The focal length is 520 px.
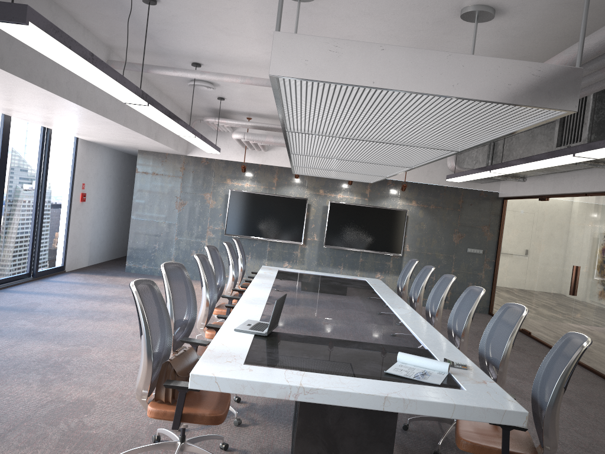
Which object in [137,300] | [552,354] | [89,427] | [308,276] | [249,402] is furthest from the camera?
[308,276]

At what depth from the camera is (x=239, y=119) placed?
10412mm

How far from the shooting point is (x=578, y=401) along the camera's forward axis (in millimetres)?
5688

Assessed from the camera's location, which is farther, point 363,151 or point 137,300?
point 363,151

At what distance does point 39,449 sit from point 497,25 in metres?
4.50

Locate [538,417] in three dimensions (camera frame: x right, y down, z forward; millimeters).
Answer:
(1482, 1192, 3289)

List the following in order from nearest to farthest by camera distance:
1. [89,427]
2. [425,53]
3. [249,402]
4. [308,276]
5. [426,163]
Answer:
[425,53] → [89,427] → [249,402] → [426,163] → [308,276]

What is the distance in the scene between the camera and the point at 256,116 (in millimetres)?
9823

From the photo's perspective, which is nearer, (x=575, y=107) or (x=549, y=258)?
(x=575, y=107)

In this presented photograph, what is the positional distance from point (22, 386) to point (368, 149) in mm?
3527

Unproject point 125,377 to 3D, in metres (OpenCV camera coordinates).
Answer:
(-1.63, 1.38, 4.82)

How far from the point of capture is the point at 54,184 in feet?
30.2

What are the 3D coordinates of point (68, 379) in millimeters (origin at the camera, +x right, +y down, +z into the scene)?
(-2055, 1340, 4597)

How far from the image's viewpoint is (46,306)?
23.4 feet

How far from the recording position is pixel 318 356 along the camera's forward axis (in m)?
3.55

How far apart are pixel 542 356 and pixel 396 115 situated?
606 cm

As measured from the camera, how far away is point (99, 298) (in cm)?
801

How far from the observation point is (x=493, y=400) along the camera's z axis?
3048 mm

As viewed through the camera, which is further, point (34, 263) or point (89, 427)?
point (34, 263)

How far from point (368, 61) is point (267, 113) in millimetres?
7301

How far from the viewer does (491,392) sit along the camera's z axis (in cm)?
319

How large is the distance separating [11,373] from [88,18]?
11.2 feet

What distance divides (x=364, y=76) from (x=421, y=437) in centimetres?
314
